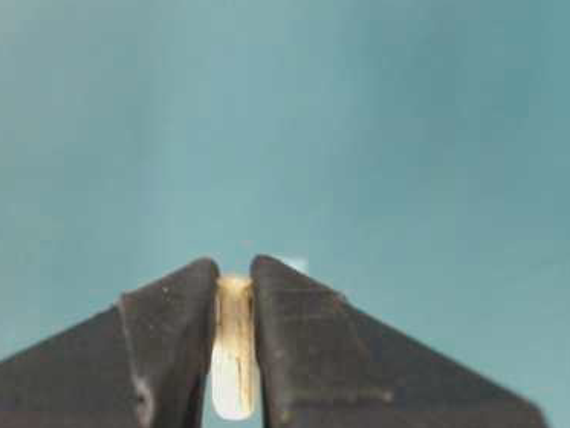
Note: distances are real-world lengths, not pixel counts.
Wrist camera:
measured distance the point at (6,338) to the point at (404,402) - 180 millimeters
measured distance the point at (471,375) to the point at (121,100) - 163 millimeters
measured distance the point at (34,136) to the point at (379,175) - 86 millimeters
further back: the point at (6,338) or the point at (404,402) - The point at (6,338)
the point at (500,395) camera range - 92 millimeters
